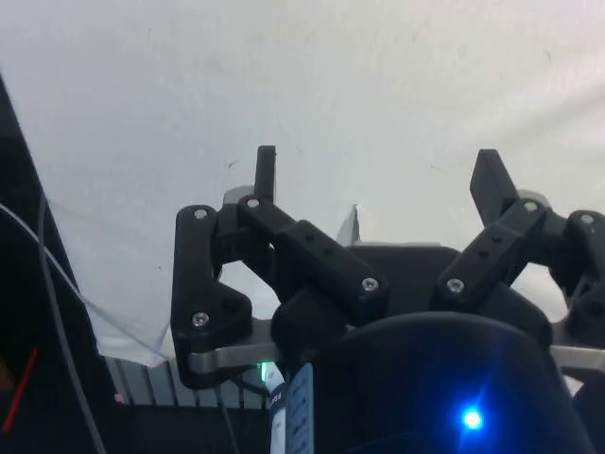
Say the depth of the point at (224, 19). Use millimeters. From the lens, the point at (224, 19) is about 539 millimeters away.
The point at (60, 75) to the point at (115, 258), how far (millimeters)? The distance of the point at (60, 75) from the point at (115, 258) is about 279 millimeters.
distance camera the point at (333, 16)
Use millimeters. The estimated depth of the point at (333, 16) from the camera is 535 millimeters.
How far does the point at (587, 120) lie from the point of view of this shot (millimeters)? From the viewpoint of this photo, the point at (587, 120) is 606 millimeters away.
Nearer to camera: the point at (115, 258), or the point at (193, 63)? Depth-wise, of the point at (115, 258) and the point at (193, 63), the nearer is the point at (193, 63).
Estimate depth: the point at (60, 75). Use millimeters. Along the camera's viewing axis, the point at (60, 75) is 589 millimeters out.
